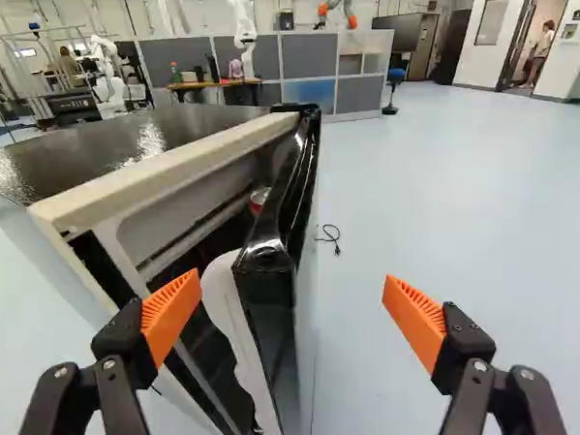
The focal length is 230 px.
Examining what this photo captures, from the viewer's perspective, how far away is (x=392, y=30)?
11.435 feet

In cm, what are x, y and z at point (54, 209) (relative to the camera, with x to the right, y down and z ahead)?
(-19.3, -0.6, 19.1)

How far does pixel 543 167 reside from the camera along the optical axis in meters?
2.15

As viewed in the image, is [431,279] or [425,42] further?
[425,42]

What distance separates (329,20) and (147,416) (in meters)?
4.75

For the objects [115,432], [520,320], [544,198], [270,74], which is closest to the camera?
[115,432]

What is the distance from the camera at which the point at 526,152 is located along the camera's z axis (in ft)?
8.16

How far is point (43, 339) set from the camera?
0.93 metres

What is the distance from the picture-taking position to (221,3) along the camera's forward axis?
6201 millimetres

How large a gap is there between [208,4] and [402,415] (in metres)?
8.57

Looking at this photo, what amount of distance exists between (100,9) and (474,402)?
8.33 metres

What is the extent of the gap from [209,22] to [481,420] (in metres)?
8.38

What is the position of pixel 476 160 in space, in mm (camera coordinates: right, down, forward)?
(1930, -586, 2332)

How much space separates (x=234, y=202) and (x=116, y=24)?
25.644ft

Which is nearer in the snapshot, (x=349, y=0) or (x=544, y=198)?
(x=544, y=198)

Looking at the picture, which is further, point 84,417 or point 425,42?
point 425,42

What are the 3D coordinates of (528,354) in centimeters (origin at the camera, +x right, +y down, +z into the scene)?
(87.1, 49.9, 76.9)

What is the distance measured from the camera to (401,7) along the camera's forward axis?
6.85 meters

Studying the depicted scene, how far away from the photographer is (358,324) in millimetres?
924

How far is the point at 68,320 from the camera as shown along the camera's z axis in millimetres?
1007

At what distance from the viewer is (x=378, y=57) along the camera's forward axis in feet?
11.91

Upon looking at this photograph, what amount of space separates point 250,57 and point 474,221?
277.8cm

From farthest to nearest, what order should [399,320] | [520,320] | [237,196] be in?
1. [520,320]
2. [237,196]
3. [399,320]
